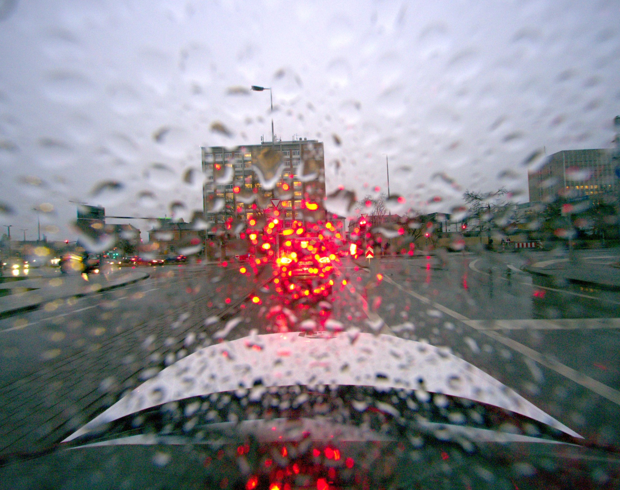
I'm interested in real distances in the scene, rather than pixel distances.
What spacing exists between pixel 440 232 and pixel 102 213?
55429 millimetres

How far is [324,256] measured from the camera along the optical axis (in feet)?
25.3

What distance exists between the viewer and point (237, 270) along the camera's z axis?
31.6 meters

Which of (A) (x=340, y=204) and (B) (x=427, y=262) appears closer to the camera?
(B) (x=427, y=262)

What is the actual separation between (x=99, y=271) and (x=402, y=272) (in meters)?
25.5

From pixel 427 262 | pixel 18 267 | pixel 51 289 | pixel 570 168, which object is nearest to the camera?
pixel 570 168

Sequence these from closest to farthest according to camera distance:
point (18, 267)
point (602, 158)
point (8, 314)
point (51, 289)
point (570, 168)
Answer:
point (8, 314) → point (602, 158) → point (570, 168) → point (51, 289) → point (18, 267)

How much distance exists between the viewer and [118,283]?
11698 mm

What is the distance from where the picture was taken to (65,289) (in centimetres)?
1094

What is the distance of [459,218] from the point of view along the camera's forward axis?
88.6 ft

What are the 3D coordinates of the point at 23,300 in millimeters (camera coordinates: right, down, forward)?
(-10343, 2003, 8257)

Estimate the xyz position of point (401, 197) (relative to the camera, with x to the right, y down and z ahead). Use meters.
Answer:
(6.51, -3.44, 17.43)

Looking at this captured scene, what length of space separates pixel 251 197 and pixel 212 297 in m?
9.86

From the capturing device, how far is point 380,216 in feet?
49.4

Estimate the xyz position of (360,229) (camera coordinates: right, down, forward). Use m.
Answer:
(3.09, -0.94, 15.39)

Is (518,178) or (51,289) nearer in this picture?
(518,178)

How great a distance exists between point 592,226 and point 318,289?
9791 mm

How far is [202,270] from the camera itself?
5941 centimetres

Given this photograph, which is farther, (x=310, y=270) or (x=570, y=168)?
(x=570, y=168)

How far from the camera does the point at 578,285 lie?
805 centimetres

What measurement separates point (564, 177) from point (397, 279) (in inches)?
340

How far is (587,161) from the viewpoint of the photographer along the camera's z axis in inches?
315

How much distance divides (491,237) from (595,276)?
4951 cm
